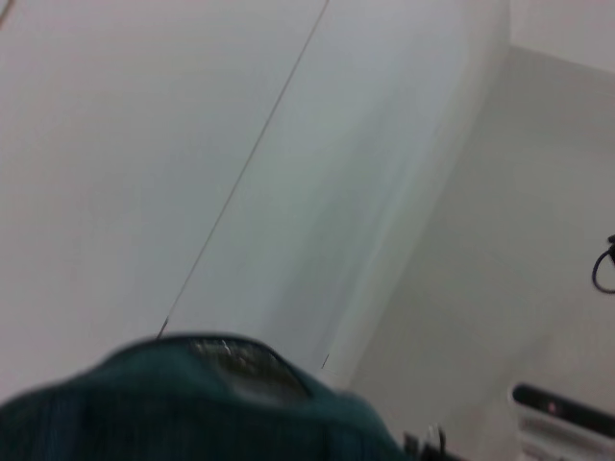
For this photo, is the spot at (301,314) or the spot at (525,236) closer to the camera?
The spot at (301,314)
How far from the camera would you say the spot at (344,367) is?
~1.50 m
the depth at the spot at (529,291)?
~1.55 m
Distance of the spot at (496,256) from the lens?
~1.57 m
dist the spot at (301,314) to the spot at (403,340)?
~0.56 m
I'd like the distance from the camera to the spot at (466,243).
~1.59 m
